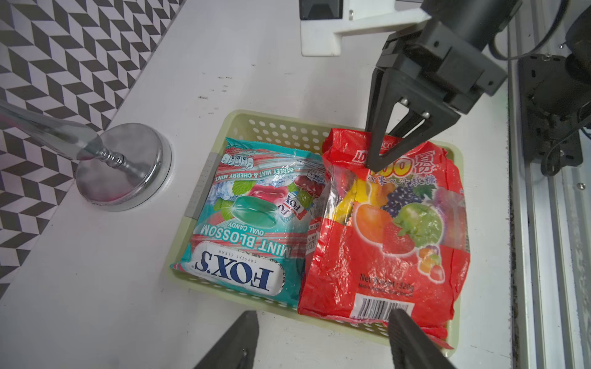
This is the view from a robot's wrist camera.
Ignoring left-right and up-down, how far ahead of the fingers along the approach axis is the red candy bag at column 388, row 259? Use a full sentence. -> The gripper's remaining advance to be level with the red candy bag at column 388, row 259 is 2.8 in.
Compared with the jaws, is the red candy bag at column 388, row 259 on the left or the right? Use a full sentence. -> With the gripper as reference, the red candy bag at column 388, row 259 sits to the right.
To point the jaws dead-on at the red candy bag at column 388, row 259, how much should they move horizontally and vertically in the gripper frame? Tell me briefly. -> It's 2.5 in to the right and 1.3 in down.
